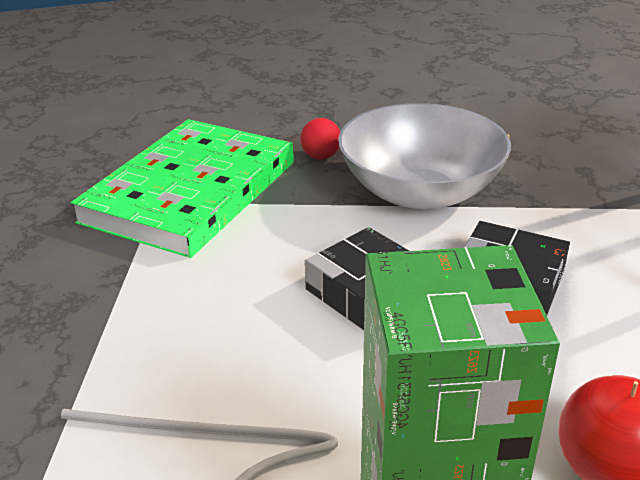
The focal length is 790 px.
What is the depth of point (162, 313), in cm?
62.9
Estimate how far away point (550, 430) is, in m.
0.524
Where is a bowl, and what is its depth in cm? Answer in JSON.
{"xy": [424, 153], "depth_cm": 81.5}
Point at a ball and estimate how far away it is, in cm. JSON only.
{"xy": [320, 138], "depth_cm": 80.4}
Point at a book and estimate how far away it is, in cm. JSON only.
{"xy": [184, 187], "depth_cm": 74.4}
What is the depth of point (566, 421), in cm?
47.3
